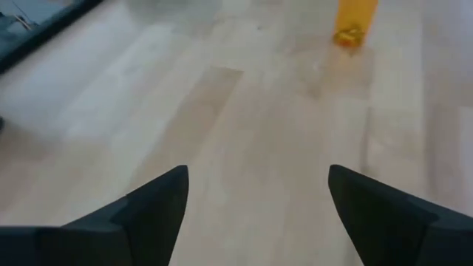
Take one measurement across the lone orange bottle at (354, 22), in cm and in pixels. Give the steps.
True span ≈ 3.9 cm
Edge pixels: (335, 19), (370, 25)
Span in the image = √((370 − 335)² + (25 − 19)²) = 36 px
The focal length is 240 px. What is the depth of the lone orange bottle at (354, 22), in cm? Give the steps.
Depth = focal length × true span ÷ span in the image = 240 × 3.9 ÷ 36 = 26.0 cm
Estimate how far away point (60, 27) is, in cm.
40.4
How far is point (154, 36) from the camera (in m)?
0.360
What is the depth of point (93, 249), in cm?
4.8
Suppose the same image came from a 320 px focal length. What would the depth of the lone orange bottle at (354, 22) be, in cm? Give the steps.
Depth = focal length × true span ÷ span in the image = 320 × 3.9 ÷ 36 = 34.7 cm
